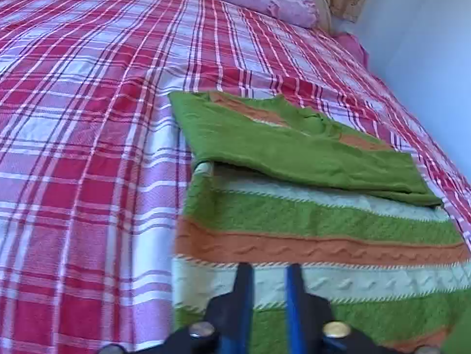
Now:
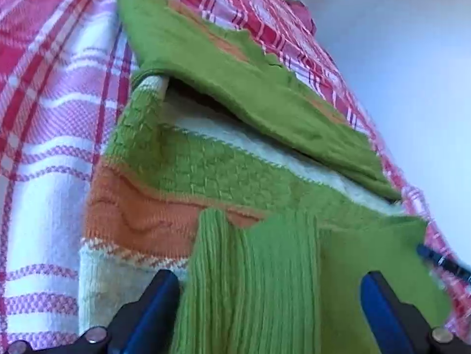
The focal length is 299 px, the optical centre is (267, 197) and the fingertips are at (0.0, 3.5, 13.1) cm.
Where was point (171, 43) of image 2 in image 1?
[213, 135]
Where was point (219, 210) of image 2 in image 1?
[252, 235]
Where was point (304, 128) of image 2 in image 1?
[326, 168]
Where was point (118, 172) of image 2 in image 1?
[189, 221]
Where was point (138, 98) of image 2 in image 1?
[195, 179]
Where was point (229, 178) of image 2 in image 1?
[261, 216]
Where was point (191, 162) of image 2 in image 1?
[234, 211]
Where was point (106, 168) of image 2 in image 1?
[182, 220]
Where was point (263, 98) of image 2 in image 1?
[288, 154]
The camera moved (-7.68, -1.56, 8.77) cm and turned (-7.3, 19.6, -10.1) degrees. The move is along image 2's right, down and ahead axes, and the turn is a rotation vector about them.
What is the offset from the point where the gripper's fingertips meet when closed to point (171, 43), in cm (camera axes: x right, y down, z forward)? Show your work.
In image 1: (213, 135)
Lens distortion: too large to triangulate
Depth ≈ 18.2 cm
Right of the camera ≈ -6.7 cm
Down from the camera ≈ -10.8 cm
Offset = (right, down, depth) - fingertips = (-6.7, -10.8, 18.2) - (0.0, 3.5, 13.1) = (-6.7, -14.3, 5.1) cm
Between the fingers? no
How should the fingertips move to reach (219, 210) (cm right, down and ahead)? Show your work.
In image 1: (252, 235)
Lens distortion: small
Corrected for the turn = (252, 235) rotated by (7.3, -19.6, 10.1) degrees = (141, 185)
Shift in x = 141 - 219 = -78 px
Pixels from centre = 141 - 267 = -126 px
Depth = (focal length * move right - pixels from centre * move ahead) / shift = (299 * (-7.68) - (-126) * 8.77) / (-78) = (-2296.32 - (-1105.02)) / (-78) = -1191.3 / (-78) = 15.3 cm
Right of the camera = (x - centre x) * depth / focal length = (219 - 267) * 15.3 / 299 = -2.5 cm
Down from the camera = (y - centre y) * depth / focal length = (210 - 197) * 15.3 / 299 = 0.7 cm
Offset = (right, down, depth) - fingertips = (-2.5, 0.7, 15.3) - (0.0, 3.5, 13.1) = (-2.5, -2.8, 2.2) cm
Between the fingers? no
